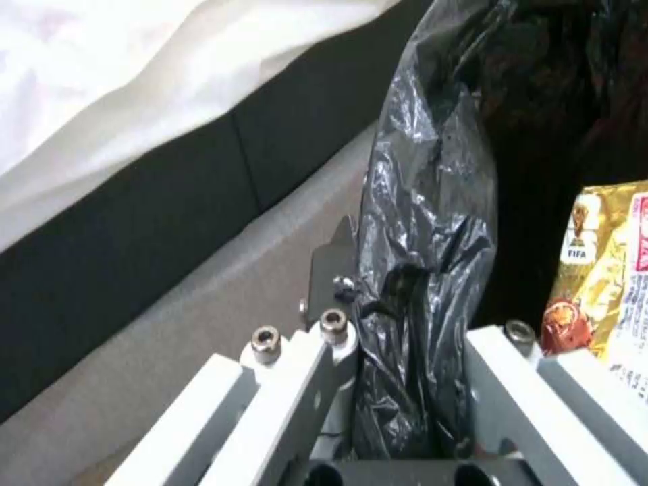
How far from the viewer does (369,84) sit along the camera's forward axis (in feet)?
1.37

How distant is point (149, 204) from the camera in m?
0.31

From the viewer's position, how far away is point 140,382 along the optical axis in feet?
1.21

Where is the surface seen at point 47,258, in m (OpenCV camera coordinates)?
(-0.235, 0.009, 0.276)

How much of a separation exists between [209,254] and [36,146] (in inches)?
6.76

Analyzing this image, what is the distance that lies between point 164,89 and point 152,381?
25.4 cm

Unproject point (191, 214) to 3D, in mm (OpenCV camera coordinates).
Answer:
(-136, -24, 338)

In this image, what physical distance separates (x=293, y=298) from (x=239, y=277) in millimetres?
80

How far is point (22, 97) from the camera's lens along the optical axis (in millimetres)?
194

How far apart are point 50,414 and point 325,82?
1.281ft

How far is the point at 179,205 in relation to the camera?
1.075 feet

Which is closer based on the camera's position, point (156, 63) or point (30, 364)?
point (156, 63)

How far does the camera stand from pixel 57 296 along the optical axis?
0.960 feet

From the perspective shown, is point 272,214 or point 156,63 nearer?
point 156,63

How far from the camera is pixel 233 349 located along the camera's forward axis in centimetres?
40.2

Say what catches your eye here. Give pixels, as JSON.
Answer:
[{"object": "gold snack wrapper", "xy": [607, 270]}]

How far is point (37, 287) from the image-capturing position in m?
0.28
